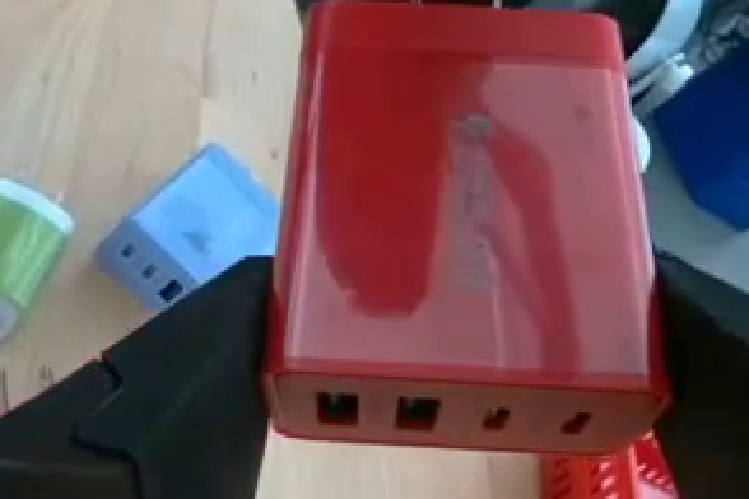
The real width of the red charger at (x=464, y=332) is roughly 4.2 cm.
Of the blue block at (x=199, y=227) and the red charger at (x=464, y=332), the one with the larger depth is the blue block.
